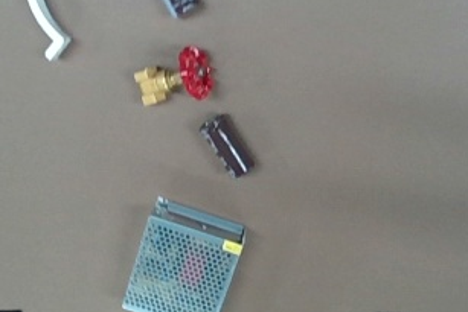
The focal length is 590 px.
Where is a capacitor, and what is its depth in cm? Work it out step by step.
Pixel: (224, 145)
Edges: (212, 119), (245, 175)
Apparent span = √((245 - 212)² + (175 - 119)²) = 65 px
Actual span ≈ 6.5 cm
Distance from the camera = focal length · actual span / apparent span = 590 · 6.5 / 65 = 59.0 cm
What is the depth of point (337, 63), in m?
0.58
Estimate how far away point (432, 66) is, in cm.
57.9
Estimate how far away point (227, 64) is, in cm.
59.1
